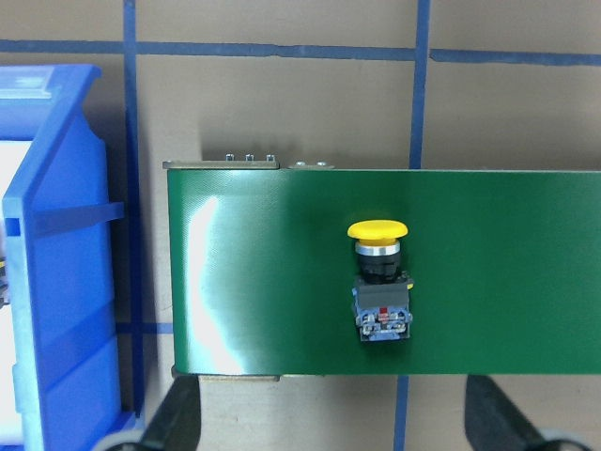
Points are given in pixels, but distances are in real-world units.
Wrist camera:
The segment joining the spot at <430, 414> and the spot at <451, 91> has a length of 28.9 cm.
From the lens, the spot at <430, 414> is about 40.1 cm away.
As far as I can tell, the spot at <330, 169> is 30.4 cm from the camera.
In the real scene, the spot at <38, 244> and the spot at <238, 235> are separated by 12.4 cm, point to point.
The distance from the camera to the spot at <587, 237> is 30.9 cm.
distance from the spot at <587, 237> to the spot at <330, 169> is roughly 19.0 cm
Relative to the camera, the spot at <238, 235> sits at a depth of 30.9 cm.
